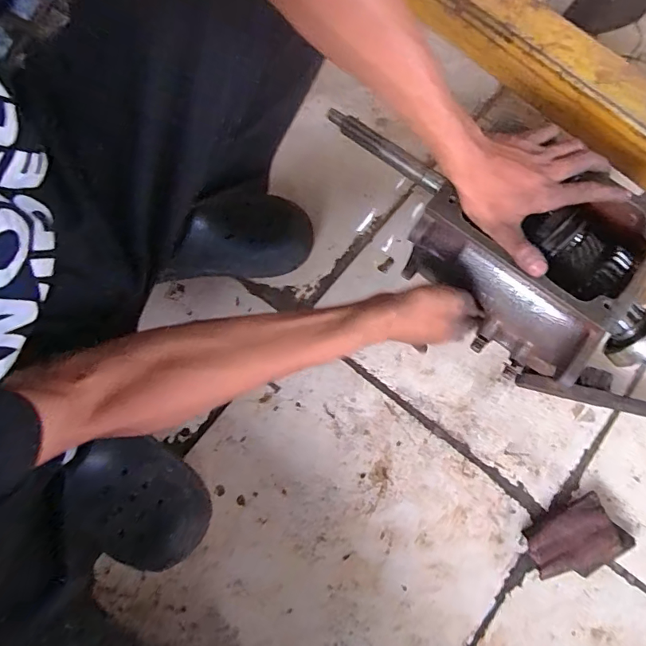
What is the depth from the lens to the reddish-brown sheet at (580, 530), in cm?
53.1
